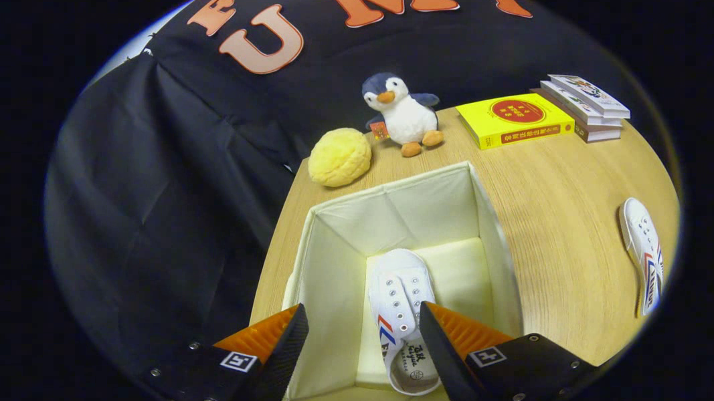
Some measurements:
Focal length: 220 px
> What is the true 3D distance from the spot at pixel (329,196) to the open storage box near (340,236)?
0.263 metres
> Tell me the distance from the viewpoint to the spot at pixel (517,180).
0.312 metres
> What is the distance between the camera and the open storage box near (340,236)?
0.292 metres
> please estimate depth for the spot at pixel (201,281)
0.585 metres
